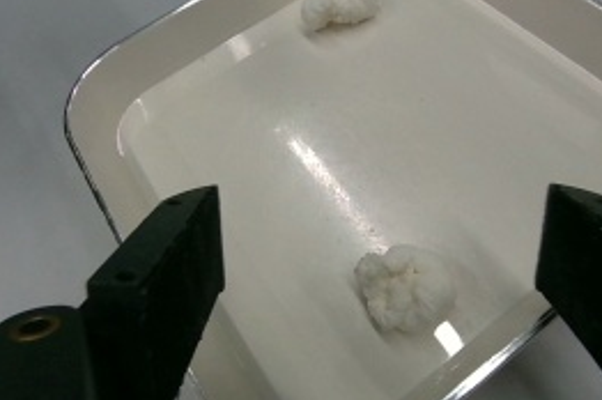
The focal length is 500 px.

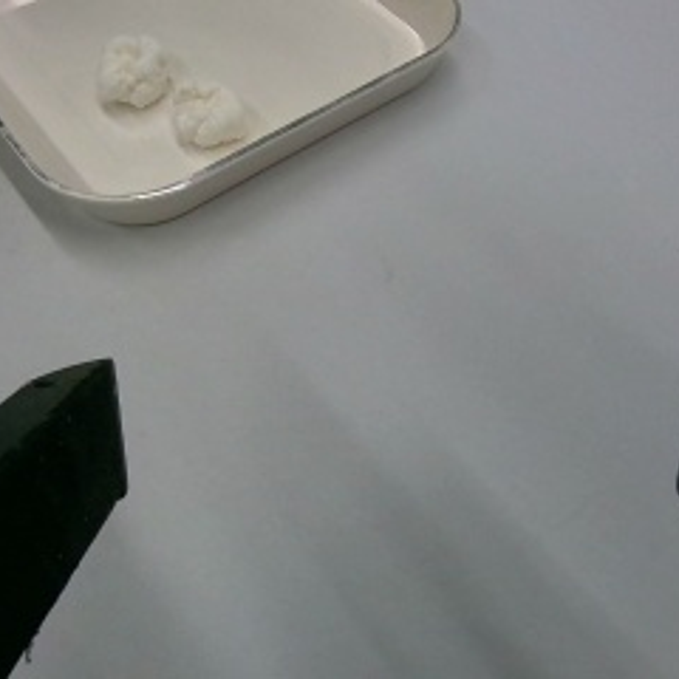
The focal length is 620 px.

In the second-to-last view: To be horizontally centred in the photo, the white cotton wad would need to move left.
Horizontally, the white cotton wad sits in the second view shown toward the left.
